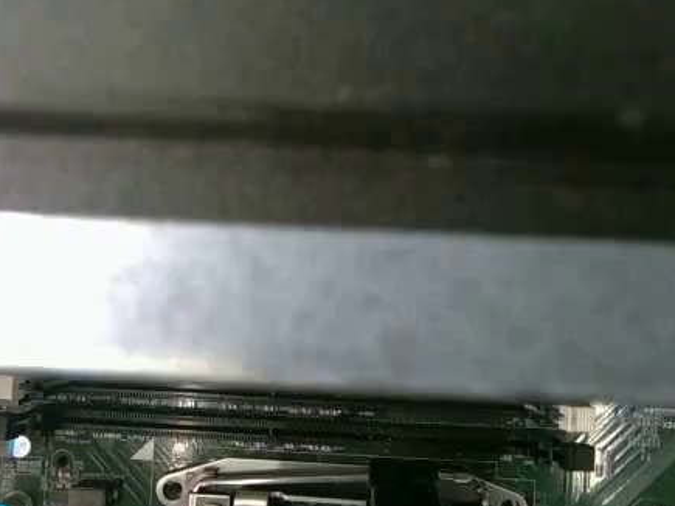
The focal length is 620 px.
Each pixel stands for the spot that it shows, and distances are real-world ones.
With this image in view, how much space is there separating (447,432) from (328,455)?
34mm

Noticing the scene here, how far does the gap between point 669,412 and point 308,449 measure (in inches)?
3.99

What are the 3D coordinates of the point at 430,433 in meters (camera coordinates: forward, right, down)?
(0.169, 0.026, 0.050)

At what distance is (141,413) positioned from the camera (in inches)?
6.86

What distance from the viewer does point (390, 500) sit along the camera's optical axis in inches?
5.11

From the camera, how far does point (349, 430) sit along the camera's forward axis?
170mm

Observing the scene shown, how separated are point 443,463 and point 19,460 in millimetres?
119

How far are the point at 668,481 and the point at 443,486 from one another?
2.52 inches

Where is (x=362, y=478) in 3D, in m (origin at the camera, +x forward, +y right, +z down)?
(0.169, 0.007, 0.062)

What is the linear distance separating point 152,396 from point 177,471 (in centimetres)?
2.4

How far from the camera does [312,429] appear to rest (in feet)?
0.56

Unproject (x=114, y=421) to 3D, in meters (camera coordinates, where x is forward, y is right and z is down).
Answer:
(0.175, -0.063, 0.047)

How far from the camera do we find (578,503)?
0.17 meters

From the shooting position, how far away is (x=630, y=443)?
168mm

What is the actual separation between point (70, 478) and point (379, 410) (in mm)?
89

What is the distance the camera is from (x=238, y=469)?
0.564ft

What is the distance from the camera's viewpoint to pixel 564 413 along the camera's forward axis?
0.522 feet

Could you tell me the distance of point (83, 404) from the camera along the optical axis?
0.574ft
